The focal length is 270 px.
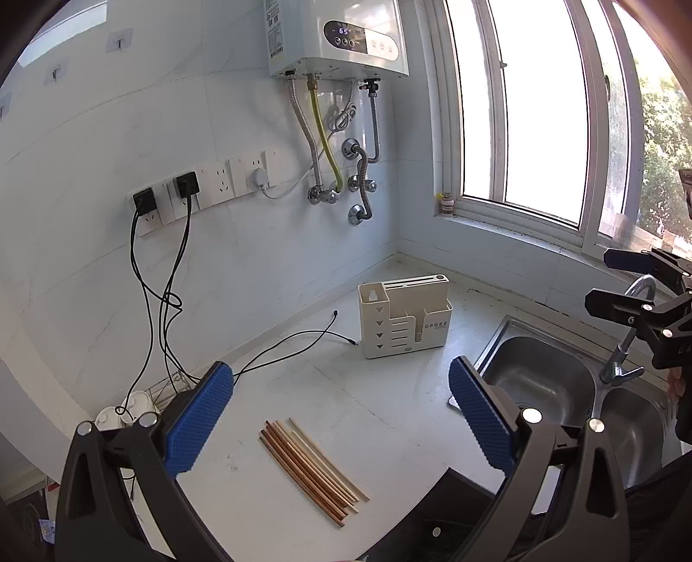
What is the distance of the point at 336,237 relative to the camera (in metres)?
0.785

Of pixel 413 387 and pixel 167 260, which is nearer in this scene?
pixel 167 260

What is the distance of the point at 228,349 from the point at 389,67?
828mm

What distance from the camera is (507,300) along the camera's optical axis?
0.741 m

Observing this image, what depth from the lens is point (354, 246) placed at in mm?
854

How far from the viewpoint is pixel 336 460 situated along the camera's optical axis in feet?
1.391

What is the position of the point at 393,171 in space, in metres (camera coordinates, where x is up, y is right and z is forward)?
(0.411, 0.180, 0.851)

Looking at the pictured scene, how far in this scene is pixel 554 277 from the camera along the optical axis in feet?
1.953

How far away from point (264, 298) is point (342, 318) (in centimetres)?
23.7

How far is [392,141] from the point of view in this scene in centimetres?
79.2

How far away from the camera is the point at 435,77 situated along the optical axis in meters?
0.608

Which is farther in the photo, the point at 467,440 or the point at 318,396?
the point at 318,396

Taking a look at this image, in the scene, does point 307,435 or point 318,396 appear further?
point 318,396

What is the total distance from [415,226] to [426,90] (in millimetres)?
490

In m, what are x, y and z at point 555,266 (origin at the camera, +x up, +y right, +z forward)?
(0.069, 0.614, 0.579)

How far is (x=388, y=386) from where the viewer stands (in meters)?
0.559

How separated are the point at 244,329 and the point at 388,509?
1.805ft
